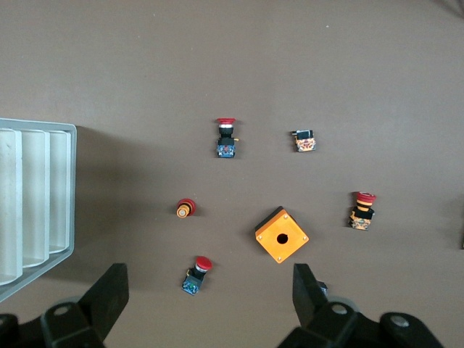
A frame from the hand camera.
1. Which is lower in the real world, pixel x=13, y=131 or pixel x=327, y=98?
pixel x=327, y=98
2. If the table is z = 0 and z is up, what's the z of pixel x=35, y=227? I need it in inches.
3.8
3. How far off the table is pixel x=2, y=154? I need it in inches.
6.4
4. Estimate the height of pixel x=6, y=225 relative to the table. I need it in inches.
6.1
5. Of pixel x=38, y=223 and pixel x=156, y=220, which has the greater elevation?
pixel x=38, y=223
